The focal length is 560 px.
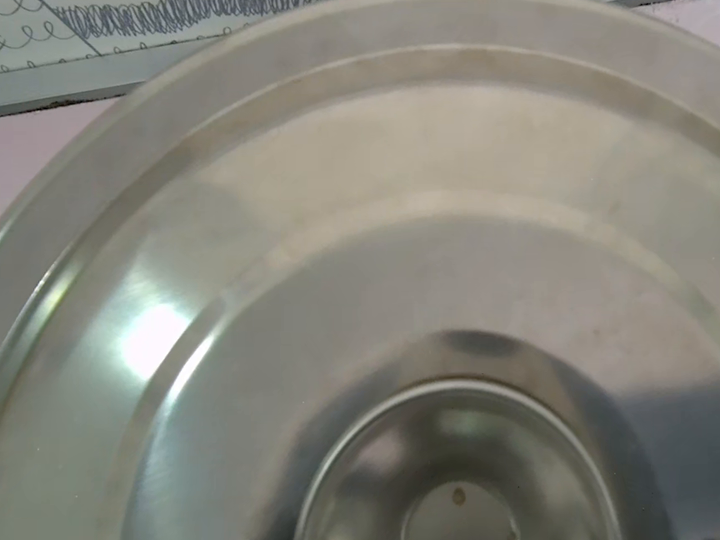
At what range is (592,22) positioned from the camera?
13.4 cm

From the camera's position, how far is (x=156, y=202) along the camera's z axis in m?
0.153

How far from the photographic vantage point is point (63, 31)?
14.83 inches

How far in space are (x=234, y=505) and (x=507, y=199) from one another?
87 mm

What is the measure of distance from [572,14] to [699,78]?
0.120ft

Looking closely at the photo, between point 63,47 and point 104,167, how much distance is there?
0.282 m

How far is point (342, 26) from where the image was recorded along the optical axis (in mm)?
147

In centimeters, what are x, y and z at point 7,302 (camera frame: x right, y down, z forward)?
(-8.1, 0.7, 15.6)

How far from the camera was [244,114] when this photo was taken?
0.151 meters

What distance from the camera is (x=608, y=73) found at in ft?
0.429

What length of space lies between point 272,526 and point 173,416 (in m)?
0.034

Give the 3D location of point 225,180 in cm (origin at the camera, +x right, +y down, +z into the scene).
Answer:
(-3.1, -2.1, 15.0)

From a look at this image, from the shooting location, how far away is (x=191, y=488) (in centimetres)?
13.4

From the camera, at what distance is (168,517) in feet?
0.443

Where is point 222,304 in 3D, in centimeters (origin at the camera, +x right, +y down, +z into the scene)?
(-3.1, 0.8, 14.4)

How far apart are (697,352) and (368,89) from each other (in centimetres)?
9.9

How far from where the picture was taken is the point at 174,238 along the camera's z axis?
15.0 centimetres
